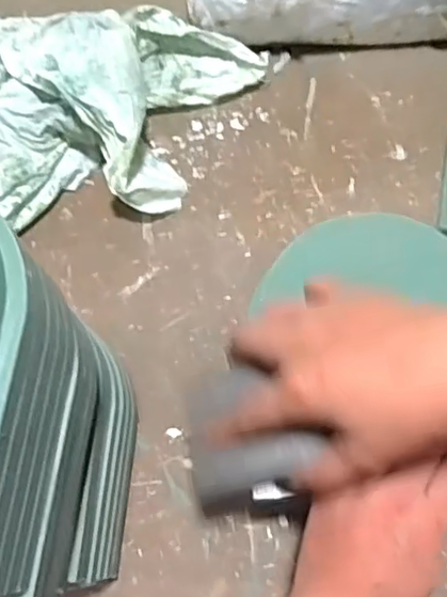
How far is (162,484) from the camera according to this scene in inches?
16.69

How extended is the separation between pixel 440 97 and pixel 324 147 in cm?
11.6

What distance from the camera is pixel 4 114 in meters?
0.50

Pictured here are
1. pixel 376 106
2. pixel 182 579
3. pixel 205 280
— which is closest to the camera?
pixel 182 579

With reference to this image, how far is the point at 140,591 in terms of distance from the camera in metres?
0.40

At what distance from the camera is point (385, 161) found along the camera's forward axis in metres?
0.52

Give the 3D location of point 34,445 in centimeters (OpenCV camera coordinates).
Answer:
(-8.2, 6.6, 26.9)

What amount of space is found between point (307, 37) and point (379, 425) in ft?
1.29

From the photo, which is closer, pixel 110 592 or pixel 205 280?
pixel 110 592

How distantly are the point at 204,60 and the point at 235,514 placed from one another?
382mm

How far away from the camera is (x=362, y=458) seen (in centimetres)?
26.6

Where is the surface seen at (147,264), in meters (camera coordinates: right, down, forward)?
(-0.059, -0.025, 0.495)

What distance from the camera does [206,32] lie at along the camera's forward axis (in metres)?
0.53

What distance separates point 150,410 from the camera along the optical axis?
1.465ft

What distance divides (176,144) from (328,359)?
0.32 m

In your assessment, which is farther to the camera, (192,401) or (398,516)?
(192,401)

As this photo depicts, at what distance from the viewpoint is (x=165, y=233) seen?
50.5 centimetres

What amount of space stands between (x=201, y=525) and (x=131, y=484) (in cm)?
5.8

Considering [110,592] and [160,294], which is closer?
[110,592]

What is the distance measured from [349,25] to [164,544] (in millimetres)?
440

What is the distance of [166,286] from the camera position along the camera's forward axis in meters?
0.49

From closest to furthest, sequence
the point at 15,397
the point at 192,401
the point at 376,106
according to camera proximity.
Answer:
the point at 15,397
the point at 192,401
the point at 376,106

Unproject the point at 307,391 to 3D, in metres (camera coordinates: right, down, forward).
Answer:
(0.039, 0.043, 0.269)
